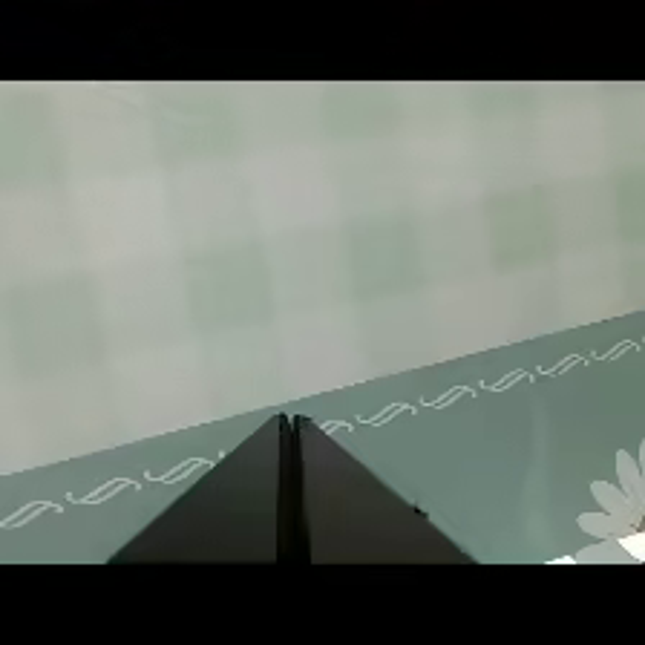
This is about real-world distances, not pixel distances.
[INFO] Distance (the point at (33, 508), the point at (488, 418)): 8.9 in
[INFO] measured distance the point at (562, 283) to the point at (502, 315): 1.5 in
[INFO] range to the point at (476, 240): 13.8 in
[INFO] the point at (33, 508) depth from viewpoint: 12.0 in
[INFO] depth of the point at (326, 416): 13.3 in
